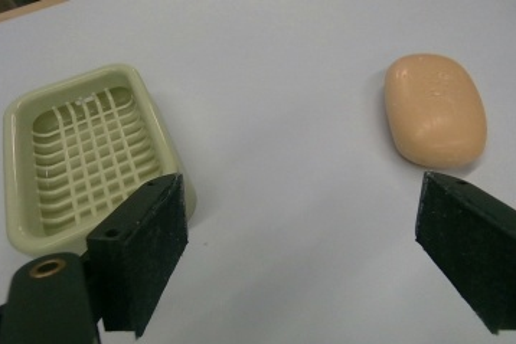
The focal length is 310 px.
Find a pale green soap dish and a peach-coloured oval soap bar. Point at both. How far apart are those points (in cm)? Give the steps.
Pale green soap dish: at (88, 144), depth: about 19.6 cm
Peach-coloured oval soap bar: at (436, 115), depth: about 18.3 cm
Gap in the image plane: about 21.2 cm
Depth gap = 19.6 - 18.3 = 1.3 cm
Distance = sqrt(gap in the image plane^2 + depth gap^2) = sqrt(21.2^2 + 1.3^2) = 21.2 cm
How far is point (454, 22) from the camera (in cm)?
26.8
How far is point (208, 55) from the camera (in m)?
0.262
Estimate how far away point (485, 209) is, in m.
0.074
